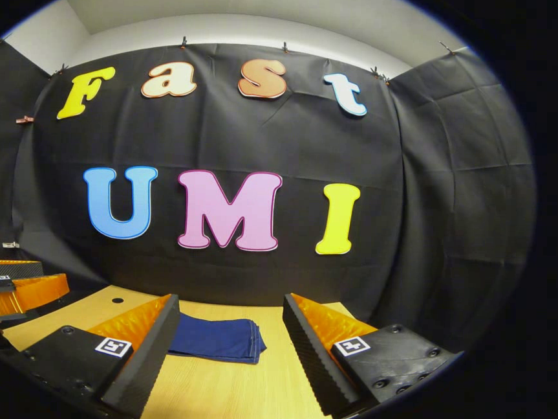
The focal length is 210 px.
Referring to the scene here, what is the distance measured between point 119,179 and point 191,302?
646 millimetres

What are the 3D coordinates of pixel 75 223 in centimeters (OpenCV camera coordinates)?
(-83.0, 7.7, 54.4)

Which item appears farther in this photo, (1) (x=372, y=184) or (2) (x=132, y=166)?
(1) (x=372, y=184)

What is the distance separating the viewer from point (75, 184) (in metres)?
0.522

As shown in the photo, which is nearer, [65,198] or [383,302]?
[65,198]

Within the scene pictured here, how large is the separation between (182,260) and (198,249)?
3.33 inches

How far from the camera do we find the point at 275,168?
2.342ft

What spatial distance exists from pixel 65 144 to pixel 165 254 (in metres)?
0.735

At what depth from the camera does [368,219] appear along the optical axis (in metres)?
0.818

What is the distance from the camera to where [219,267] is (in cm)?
71.2

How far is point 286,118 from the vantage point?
723 mm

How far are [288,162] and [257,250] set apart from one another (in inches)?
14.68

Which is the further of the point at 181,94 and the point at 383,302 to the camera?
the point at 383,302

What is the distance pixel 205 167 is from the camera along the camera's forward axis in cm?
66.0

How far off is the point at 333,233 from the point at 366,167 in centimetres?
33.5

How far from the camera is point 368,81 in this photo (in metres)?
0.822

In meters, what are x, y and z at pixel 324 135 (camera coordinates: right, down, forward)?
(0.195, -0.321, 0.755)

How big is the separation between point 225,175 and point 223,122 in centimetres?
22.8

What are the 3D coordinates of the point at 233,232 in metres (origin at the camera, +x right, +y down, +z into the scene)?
(-0.157, 0.090, 0.699)

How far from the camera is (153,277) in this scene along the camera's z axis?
67.1 cm

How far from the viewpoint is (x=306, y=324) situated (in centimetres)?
10.2
